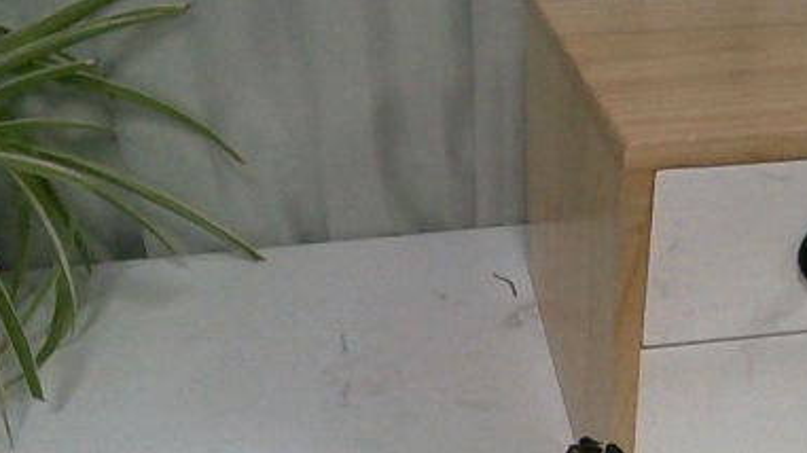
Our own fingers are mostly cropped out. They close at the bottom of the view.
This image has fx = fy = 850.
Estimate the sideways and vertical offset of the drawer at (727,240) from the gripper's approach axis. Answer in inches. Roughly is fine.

It's 3 inches right and 3 inches down.

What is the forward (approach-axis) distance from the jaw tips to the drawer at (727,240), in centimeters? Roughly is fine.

About 20 centimeters.

